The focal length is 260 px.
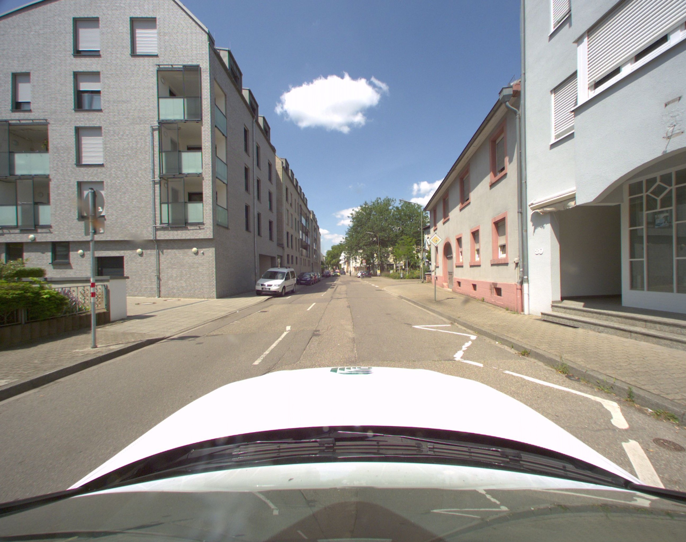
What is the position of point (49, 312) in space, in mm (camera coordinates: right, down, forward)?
(-7212, 1028, 6198)

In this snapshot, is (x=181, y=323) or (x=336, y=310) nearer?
(x=181, y=323)

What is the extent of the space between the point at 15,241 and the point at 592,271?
25.7 m

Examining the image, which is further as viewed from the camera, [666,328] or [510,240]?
[510,240]

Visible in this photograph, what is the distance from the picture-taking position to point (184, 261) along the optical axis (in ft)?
46.0

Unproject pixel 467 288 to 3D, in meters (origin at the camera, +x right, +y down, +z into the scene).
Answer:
(5.96, 0.94, 12.75)

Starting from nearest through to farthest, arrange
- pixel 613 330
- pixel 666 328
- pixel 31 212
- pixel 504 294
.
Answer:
pixel 666 328 → pixel 613 330 → pixel 504 294 → pixel 31 212

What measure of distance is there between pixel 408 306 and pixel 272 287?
870 cm

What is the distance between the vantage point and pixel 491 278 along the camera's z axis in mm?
9937

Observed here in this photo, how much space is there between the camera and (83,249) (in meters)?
13.9

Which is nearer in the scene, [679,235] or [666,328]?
[666,328]

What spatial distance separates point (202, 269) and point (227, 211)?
399cm

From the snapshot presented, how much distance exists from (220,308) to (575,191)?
12.1 meters

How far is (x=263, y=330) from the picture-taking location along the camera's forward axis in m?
6.84

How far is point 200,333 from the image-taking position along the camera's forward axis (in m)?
6.85

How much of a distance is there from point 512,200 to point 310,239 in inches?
1976

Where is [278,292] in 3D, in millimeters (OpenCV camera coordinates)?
(-4329, 1415, 15953)

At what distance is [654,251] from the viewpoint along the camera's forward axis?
5.46m

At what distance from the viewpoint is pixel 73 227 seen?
45.1 ft

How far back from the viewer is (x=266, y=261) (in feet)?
88.3

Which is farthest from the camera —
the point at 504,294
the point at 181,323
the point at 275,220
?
the point at 275,220

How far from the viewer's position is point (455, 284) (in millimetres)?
15163

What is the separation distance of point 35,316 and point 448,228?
1781 cm
